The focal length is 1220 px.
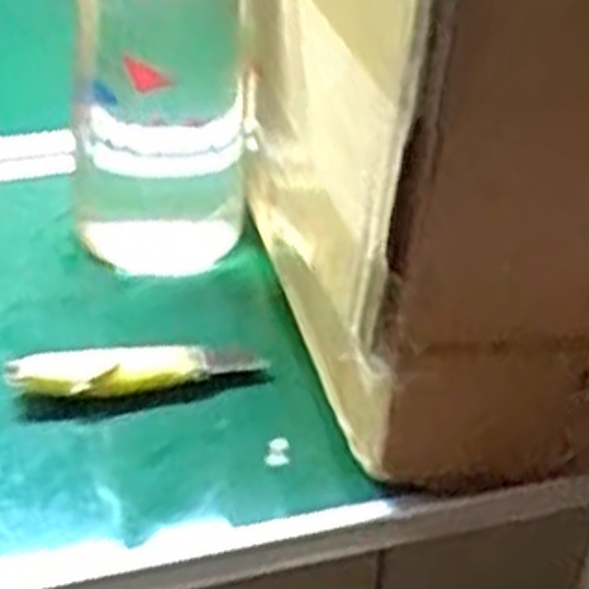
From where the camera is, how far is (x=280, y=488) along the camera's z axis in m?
0.500

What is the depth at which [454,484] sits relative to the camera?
0.488 m

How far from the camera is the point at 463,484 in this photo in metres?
0.489

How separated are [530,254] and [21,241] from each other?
0.289 meters

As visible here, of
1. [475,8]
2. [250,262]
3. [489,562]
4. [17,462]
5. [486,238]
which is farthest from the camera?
[250,262]

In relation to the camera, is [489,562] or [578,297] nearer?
[578,297]

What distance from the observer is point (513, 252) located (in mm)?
442

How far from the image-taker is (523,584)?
579 mm

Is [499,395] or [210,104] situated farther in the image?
[210,104]

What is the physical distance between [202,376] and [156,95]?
20.1cm

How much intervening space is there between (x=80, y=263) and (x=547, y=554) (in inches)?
10.60

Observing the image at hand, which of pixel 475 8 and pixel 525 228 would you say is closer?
pixel 475 8

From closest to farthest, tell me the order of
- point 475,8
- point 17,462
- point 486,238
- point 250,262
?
1. point 475,8
2. point 486,238
3. point 17,462
4. point 250,262

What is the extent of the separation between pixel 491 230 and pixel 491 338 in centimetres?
4.3

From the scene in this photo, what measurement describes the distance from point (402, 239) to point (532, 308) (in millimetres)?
62

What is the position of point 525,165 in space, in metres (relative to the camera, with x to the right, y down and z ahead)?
(0.077, -0.043, 0.428)

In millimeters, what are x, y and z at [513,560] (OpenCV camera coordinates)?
(101, 123, 569)

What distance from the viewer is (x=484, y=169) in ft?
1.387

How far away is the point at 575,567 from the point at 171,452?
0.210m

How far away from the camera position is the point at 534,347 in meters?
0.463

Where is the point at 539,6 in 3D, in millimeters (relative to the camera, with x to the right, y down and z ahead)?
(76, -90, 405)

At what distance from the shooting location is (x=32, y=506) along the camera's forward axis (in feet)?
1.545

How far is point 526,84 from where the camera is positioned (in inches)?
16.35
